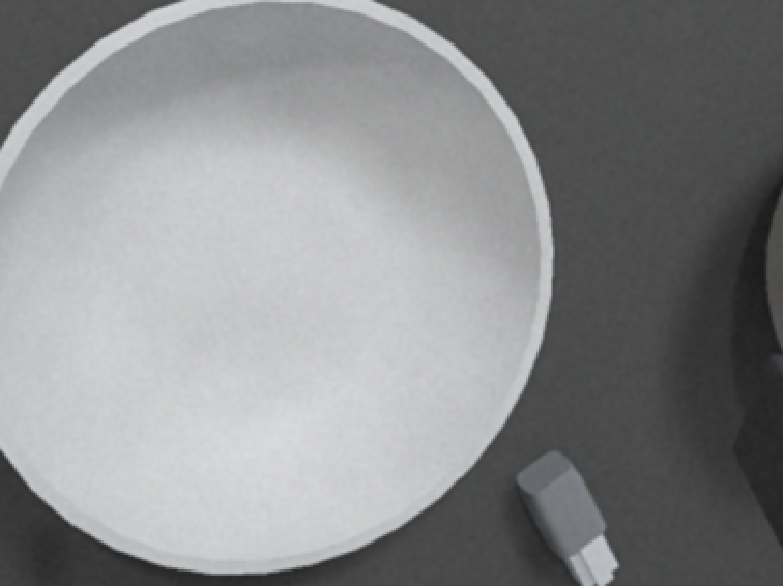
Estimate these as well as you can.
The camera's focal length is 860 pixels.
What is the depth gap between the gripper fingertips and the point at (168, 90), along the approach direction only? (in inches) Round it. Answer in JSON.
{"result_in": 4}
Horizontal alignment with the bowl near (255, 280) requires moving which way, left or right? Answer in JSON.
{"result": "left"}
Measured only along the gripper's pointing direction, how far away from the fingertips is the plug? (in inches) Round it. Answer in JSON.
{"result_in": 3}
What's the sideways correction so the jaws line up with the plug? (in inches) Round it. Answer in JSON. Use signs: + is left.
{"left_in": -3}
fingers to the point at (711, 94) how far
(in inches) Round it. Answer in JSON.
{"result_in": 7}
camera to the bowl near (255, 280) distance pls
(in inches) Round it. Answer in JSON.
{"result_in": 8}
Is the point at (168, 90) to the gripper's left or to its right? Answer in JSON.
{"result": "left"}
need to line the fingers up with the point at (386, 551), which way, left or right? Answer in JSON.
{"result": "right"}
